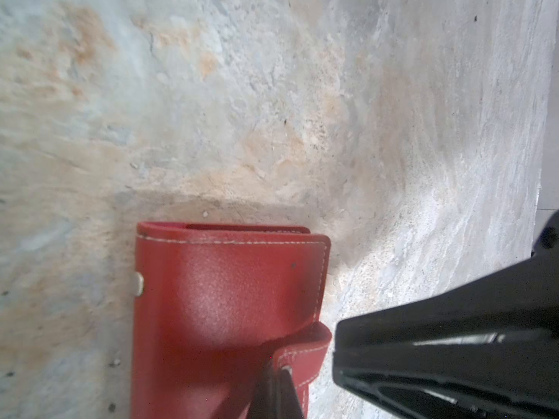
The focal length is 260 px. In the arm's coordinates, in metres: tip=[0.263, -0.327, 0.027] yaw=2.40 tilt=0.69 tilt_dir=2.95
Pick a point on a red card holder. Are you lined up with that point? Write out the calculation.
Red card holder: at (228, 303)
Going straight down, the gripper lands at: (258, 371)
Error right in the picture ≈ -0.012 m
Error up in the picture ≈ 0.027 m
Picture right, in the arm's axes = (cos(yaw), sin(yaw)) = (cos(2.40), sin(2.40)) = (-0.737, 0.675)
Picture up, in the arm's axes = (-sin(yaw), cos(yaw)) = (-0.675, -0.737)
Move = error right × picture right + error up × picture up = -0.012 × (-0.737, 0.675) + 0.027 × (-0.675, -0.737) = (-0.009, -0.028) m
New position = tip + move = (0.263, -0.327) + (-0.009, -0.028) = (0.254, -0.355) m
Distance to move = √((-0.009)² + (-0.028)²) = 0.029 m
Lined up (within 0.02 m)? 0.029 ≥ 0.02, so no
